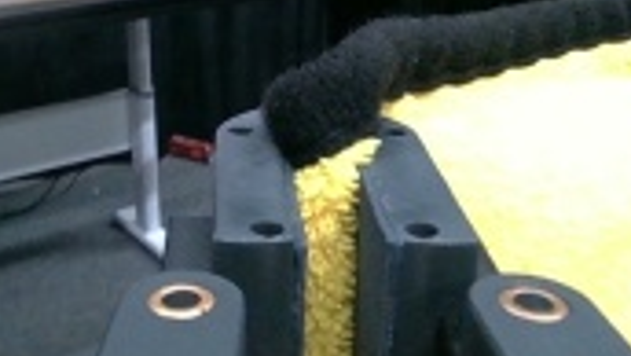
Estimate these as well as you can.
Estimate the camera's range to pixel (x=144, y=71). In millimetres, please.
1729 millimetres

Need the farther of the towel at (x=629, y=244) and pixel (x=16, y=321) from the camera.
Pixel (x=16, y=321)

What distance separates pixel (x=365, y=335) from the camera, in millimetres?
89 millimetres

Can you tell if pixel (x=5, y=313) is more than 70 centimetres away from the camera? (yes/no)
Yes

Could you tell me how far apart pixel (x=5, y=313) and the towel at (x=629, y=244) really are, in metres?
1.656 metres

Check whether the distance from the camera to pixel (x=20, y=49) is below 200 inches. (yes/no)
Yes

